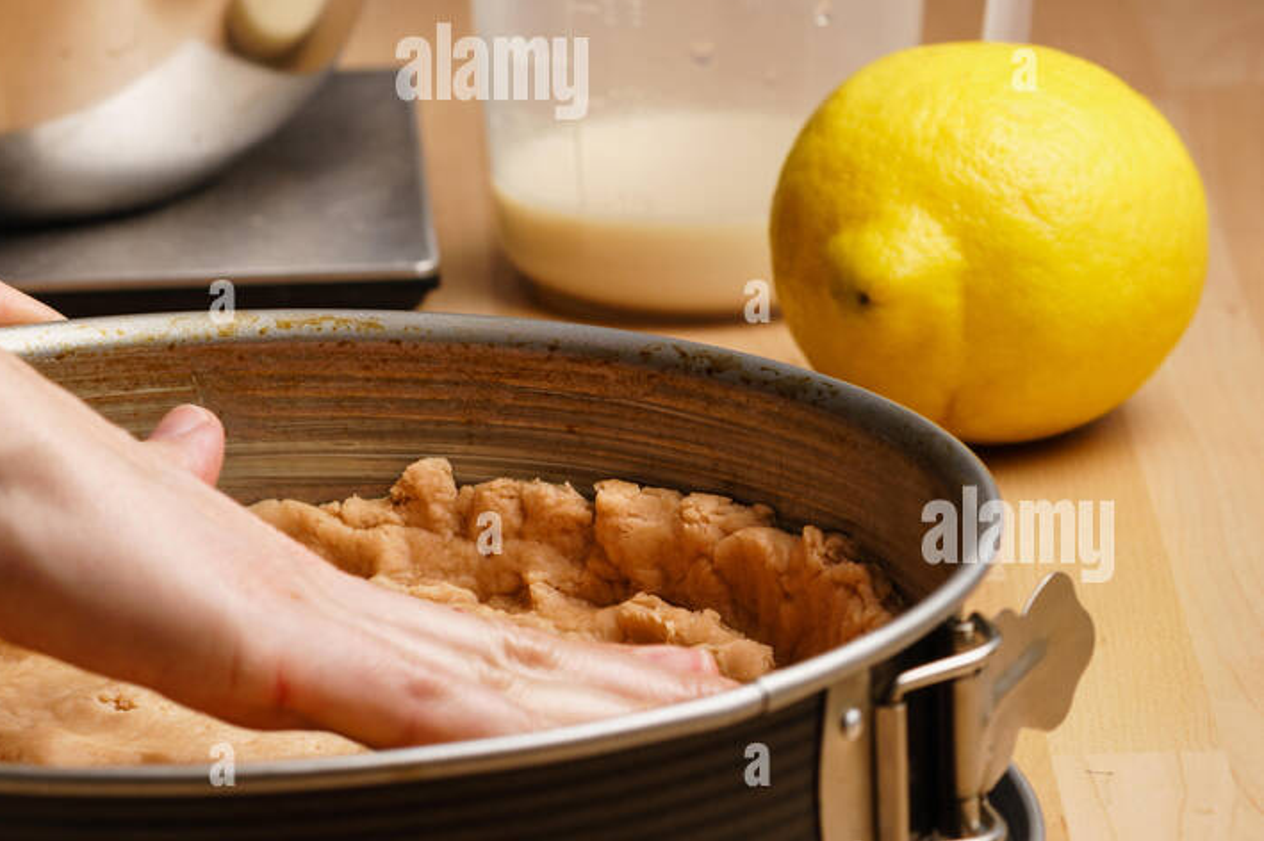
Q1. checking depth order, the spot at pixel <902, 822> or the yellow lemon nearer the camera?
A1. the spot at pixel <902, 822>

Q2. checking depth order, the spot at pixel <562, 139> or the pan metal clasp nearer the camera?
A2. the pan metal clasp

Q3. Let me check the distance from the yellow lemon at <990, 237> to the pan metal clasp at <945, 747>.
A3. 176 mm

Q4. Give me the range from the camera to the scale platform.
A4. 934 mm

